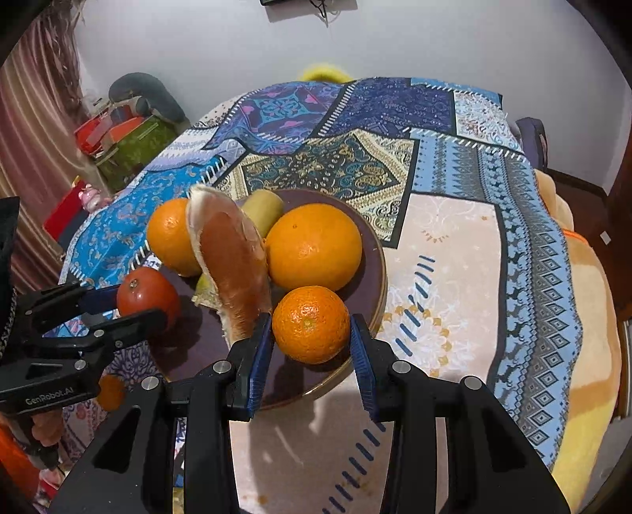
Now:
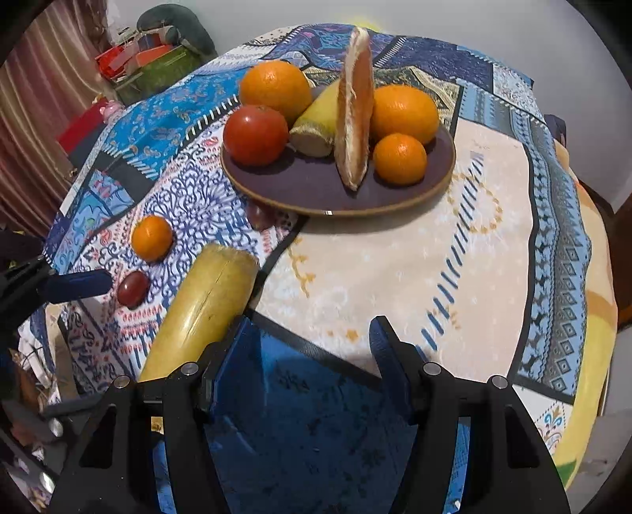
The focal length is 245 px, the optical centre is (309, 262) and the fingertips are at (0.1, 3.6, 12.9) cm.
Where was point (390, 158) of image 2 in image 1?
[288, 333]
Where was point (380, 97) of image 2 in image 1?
[281, 238]
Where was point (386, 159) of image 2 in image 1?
[284, 334]
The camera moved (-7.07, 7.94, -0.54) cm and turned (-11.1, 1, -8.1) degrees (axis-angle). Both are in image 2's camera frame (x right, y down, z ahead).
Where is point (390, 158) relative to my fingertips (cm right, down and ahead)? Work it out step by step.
Same point in image 1: (288, 333)
Lens distortion: too large to triangulate
Depth ≈ 13.8 cm
Right of the camera ≈ 5.1 cm
Down from the camera ≈ -6.5 cm
From the fingertips = (right, down, depth) - fingertips = (5.1, -6.5, 13.8) - (0.1, 3.6, 12.9) = (5.0, -10.1, 0.9) cm
If I closed now, would that point be between the fingertips? no
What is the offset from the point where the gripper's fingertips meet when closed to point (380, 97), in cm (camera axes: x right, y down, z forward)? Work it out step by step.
Same point in image 1: (281, 238)
Lens distortion: too large to triangulate
Depth ≈ 14.8 cm
Right of the camera ≈ 5.4 cm
Down from the camera ≈ -12.4 cm
From the fingertips = (right, down, depth) - fingertips = (5.4, -12.4, 14.8) - (0.1, 3.6, 12.9) = (5.3, -16.0, 1.9) cm
If I closed now, would that point be between the fingertips? no
